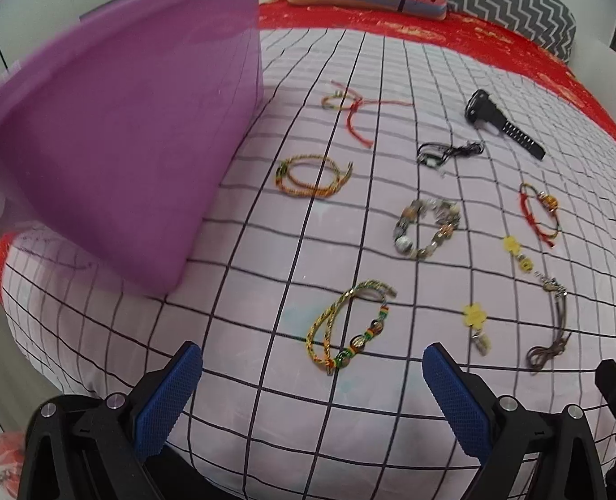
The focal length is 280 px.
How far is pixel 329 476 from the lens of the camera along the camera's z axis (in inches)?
5.41

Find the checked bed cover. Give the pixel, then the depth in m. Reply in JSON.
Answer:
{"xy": [241, 326], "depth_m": 0.183}

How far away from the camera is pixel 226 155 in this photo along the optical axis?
9.62 inches

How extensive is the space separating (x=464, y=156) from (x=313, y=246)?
21.2 centimetres

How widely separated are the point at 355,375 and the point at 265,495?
0.386ft

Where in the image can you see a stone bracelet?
(427,230)

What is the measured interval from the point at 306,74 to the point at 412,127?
7.67 inches

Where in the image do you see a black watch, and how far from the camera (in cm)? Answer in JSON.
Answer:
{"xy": [501, 122], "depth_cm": 29.1}

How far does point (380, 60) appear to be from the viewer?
16.08 inches

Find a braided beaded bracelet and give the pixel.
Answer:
(349, 326)

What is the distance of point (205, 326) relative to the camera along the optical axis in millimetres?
183

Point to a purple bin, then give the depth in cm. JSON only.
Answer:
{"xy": [125, 147], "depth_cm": 10.9}

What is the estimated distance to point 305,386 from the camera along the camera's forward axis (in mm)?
163

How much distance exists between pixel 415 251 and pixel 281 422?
161 millimetres

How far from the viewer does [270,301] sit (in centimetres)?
19.2

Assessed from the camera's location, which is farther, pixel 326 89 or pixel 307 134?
pixel 326 89

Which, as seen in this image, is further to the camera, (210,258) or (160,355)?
(210,258)

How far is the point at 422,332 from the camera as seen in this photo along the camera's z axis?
0.176 m

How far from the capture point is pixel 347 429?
0.489 feet

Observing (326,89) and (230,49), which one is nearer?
(230,49)

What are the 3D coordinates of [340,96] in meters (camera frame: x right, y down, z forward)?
(0.042, -0.206, 0.325)

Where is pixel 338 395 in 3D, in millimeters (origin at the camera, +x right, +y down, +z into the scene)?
(20, 94, 160)
